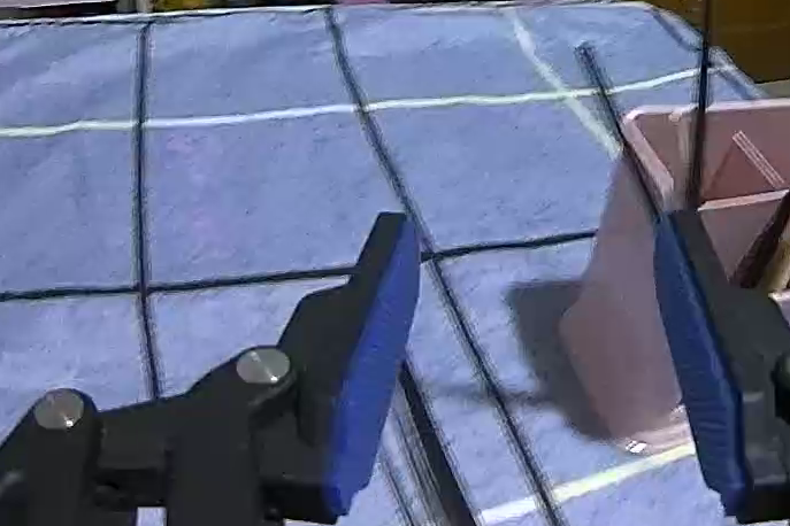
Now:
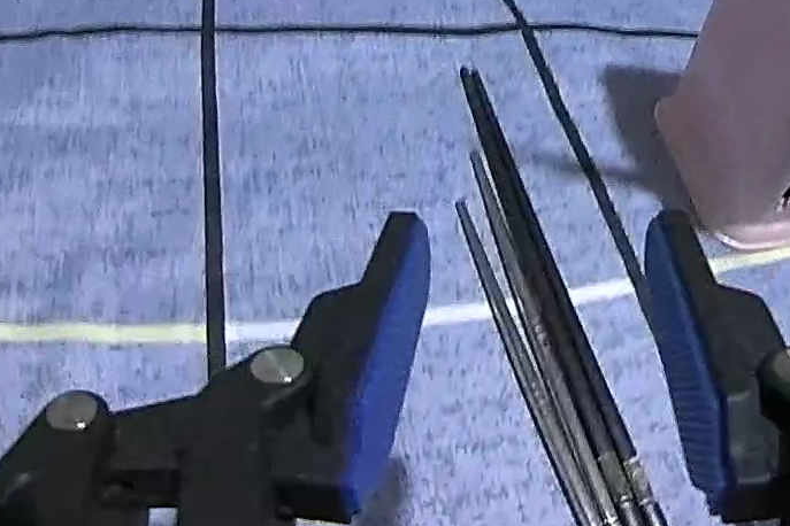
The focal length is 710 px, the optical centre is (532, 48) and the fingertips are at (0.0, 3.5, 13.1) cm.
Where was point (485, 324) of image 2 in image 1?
out of view
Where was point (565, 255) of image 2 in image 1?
[475, 483]
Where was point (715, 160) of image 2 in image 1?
[618, 365]
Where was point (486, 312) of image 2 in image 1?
out of view
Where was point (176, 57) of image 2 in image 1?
[117, 319]
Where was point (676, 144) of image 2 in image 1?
[580, 354]
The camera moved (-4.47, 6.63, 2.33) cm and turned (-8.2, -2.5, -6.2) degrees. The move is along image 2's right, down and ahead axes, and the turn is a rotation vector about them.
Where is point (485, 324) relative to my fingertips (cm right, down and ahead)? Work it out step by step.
Match in image 1: out of view, so can't triangulate
Depth ≈ 24.4 cm
Right of the camera ≈ -1.7 cm
Down from the camera ≈ 10.0 cm
Offset = (right, down, depth) - fingertips = (-1.7, 10.0, 24.4) - (0.0, 3.5, 13.1) = (-1.7, 6.5, 11.3) cm
Between the fingers? no
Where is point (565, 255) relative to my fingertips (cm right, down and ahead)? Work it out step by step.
Match in image 1: (475, 483)
Lens distortion: too large to triangulate
Depth ≈ 27.6 cm
Right of the camera ≈ 1.3 cm
Down from the camera ≈ 8.3 cm
Offset = (right, down, depth) - fingertips = (1.3, 8.3, 27.6) - (0.0, 3.5, 13.1) = (1.3, 4.8, 14.5) cm
Between the fingers? no
